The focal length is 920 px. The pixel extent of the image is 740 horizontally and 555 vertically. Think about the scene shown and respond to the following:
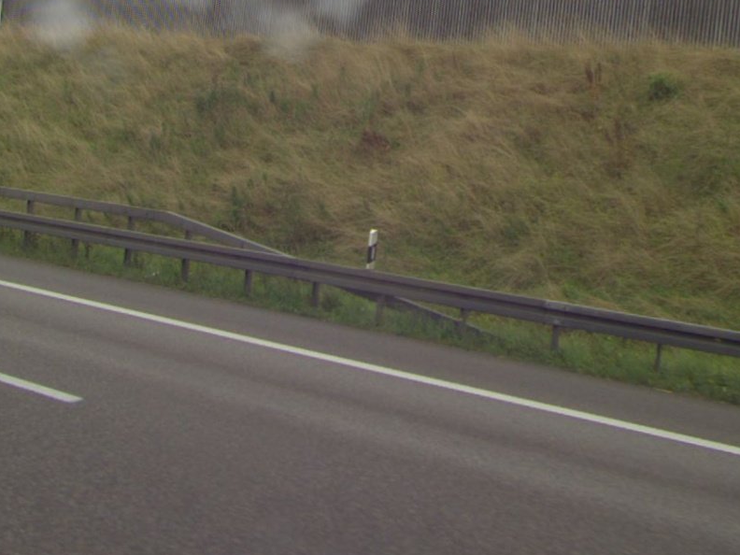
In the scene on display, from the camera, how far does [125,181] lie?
22030mm

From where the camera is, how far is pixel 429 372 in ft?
32.2

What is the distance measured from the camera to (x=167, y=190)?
21.1 m

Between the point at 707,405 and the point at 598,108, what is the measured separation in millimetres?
11734

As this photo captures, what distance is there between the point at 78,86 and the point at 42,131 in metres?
3.29

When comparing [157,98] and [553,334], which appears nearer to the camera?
[553,334]

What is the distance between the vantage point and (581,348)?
41.4ft

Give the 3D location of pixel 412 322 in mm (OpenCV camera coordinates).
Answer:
(592, 613, 13180)

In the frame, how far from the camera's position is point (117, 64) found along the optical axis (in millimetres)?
28712

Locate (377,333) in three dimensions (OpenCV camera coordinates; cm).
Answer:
(10, 72, 1272)

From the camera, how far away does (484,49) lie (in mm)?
23998

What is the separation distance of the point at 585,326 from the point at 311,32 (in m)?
17.9

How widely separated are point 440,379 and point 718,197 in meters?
9.71

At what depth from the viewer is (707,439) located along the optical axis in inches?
326

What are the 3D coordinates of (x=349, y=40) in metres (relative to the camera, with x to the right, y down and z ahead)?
(-0.63, -7.01, 27.93)

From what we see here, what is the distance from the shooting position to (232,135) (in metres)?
22.9

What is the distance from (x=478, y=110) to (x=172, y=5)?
48.6ft

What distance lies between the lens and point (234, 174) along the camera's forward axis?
21.0 m

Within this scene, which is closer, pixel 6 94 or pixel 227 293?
pixel 227 293

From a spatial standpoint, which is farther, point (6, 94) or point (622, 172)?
point (6, 94)

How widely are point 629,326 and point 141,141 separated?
15.4 meters

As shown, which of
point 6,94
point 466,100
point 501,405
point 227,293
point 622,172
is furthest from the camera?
point 6,94

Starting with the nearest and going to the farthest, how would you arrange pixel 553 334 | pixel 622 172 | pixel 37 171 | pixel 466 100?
pixel 553 334, pixel 622 172, pixel 466 100, pixel 37 171
